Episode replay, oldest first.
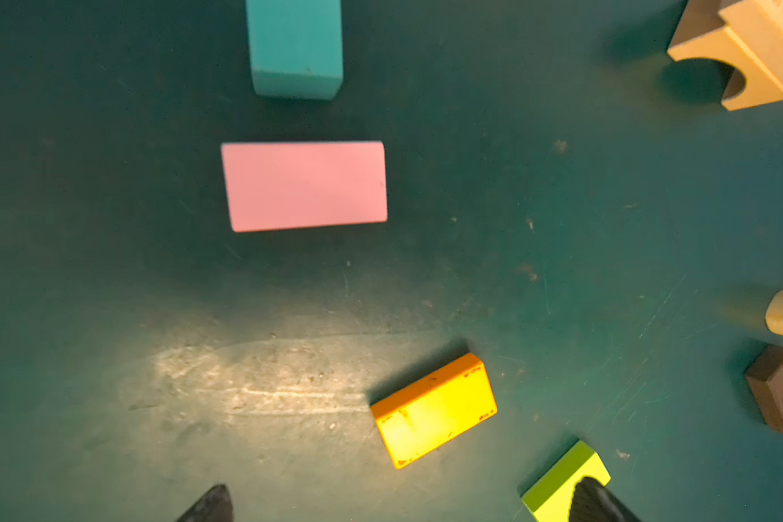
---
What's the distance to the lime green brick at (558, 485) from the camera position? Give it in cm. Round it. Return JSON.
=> {"value_cm": 22}
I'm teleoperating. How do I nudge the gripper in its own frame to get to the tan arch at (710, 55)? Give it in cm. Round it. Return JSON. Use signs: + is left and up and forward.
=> {"left_cm": -15, "up_cm": 10, "forward_cm": 15}
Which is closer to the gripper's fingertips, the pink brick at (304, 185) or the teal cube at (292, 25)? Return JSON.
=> {"value": "pink brick"}
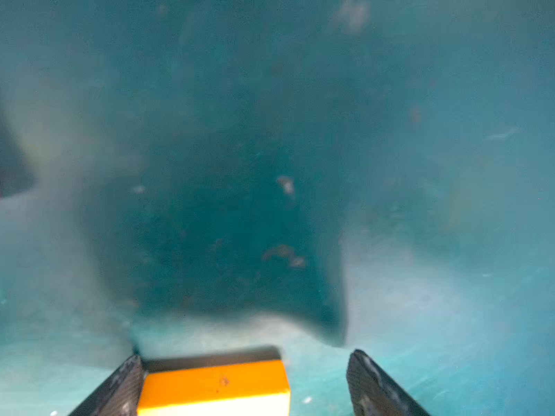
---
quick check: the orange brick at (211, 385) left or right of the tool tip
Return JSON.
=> {"value": "left"}
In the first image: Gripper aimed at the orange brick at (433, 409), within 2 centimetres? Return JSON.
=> {"value": false}
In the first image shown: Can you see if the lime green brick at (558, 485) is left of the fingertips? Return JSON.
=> {"value": false}
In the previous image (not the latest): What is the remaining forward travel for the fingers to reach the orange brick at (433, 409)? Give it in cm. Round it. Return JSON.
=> {"value_cm": 7}
